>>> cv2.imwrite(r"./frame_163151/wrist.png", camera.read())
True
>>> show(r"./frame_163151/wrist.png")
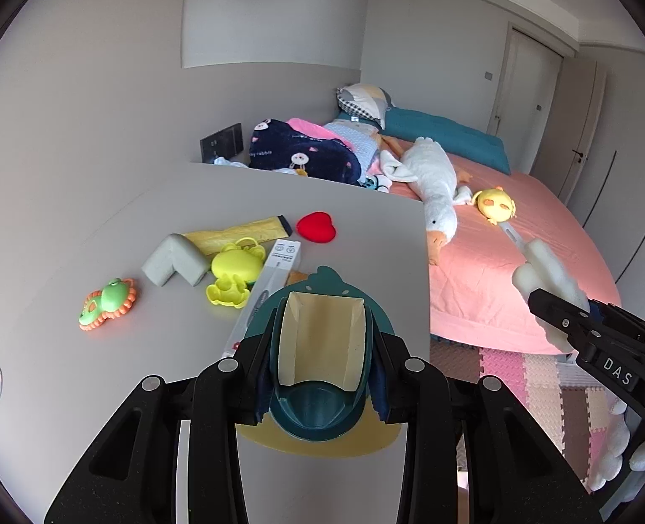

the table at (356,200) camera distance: 15.8 inches
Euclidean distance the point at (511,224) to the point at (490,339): 21.6 inches
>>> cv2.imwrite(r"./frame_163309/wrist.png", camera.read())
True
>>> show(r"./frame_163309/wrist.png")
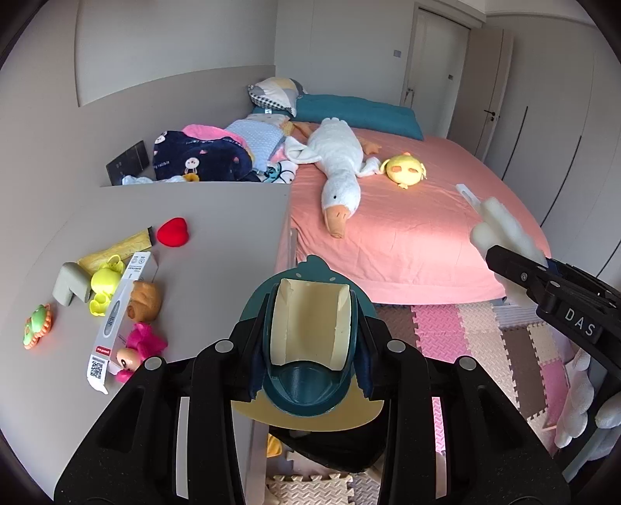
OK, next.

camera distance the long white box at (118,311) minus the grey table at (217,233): -5.2 inches
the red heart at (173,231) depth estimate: 10.9 inches
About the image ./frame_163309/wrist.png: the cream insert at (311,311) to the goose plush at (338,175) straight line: 32.8 inches
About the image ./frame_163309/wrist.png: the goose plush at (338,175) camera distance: 34.0 inches
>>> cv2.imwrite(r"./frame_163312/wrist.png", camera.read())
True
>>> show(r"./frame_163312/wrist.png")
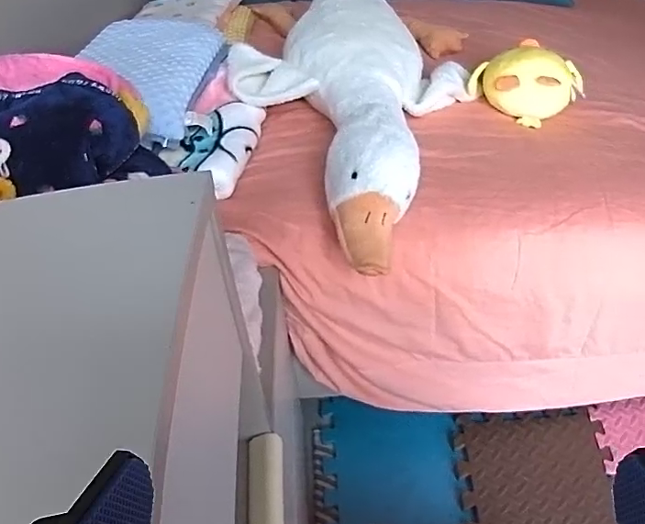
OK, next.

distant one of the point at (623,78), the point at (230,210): the point at (623,78)
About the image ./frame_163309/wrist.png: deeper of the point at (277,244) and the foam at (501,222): the point at (277,244)
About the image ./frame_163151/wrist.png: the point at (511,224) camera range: 39.1 inches
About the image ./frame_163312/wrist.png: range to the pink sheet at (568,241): 31.5 inches
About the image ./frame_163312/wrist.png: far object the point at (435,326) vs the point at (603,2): the point at (603,2)
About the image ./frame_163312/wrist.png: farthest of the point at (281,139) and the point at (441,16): the point at (441,16)
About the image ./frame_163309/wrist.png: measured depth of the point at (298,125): 60.2 inches
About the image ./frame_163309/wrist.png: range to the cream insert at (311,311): 3.5 inches
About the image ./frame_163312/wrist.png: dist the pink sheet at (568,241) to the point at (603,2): 61.0 inches
